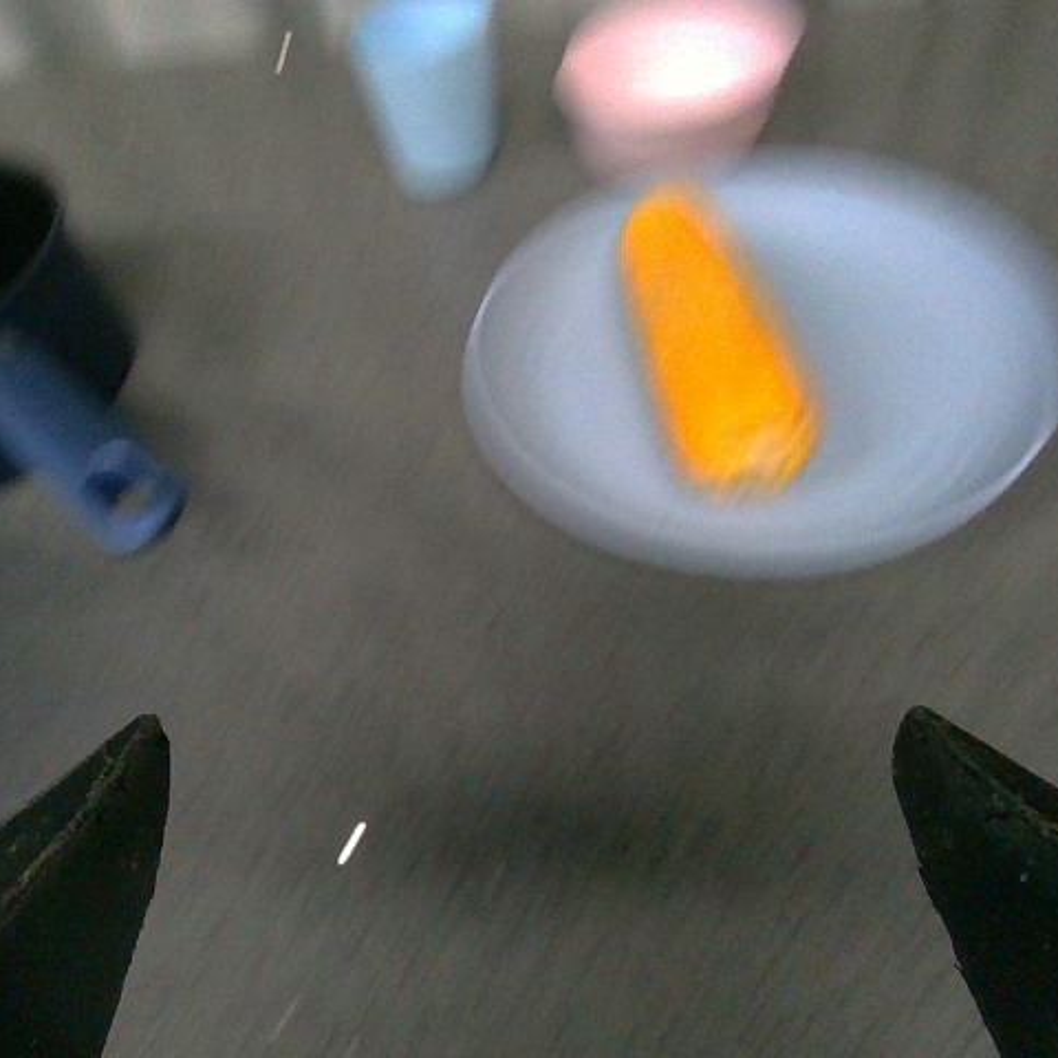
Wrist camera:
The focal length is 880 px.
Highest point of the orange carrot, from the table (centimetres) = 5.1
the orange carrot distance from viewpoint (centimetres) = 30.2
